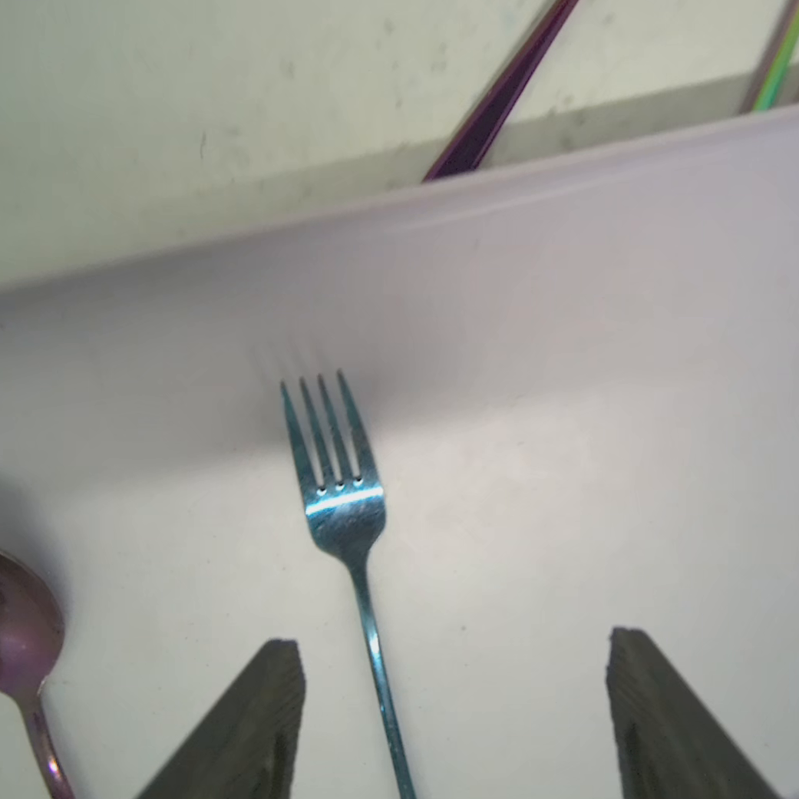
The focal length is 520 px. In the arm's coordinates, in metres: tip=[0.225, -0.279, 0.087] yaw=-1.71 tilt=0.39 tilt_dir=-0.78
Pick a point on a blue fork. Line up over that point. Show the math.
Blue fork: pixel (344, 500)
Where the gripper would land: (368, 504)
Gap right in the image ≈ -0.007 m
Gap up in the image ≈ 0.001 m
Image right, in the arm's axes = (cos(yaw), sin(yaw)) = (cos(-1.71), sin(-1.71)) = (-0.139, -0.990)
Image up, in the arm's axes = (-sin(yaw), cos(yaw)) = (0.990, -0.139)
Move = gap right × image right + gap up × image up = -0.007 × (-0.139, -0.990) + 0.001 × (0.990, -0.139) = (0.002, 0.007) m
New position = tip + move = (0.225, -0.279) + (0.002, 0.007) = (0.227, -0.272) m
Length of the move = √(0.002² + 0.007²) = 0.007 m
Lined up to begin with (within 0.02 m)? 0.007 < 0.02, so yes
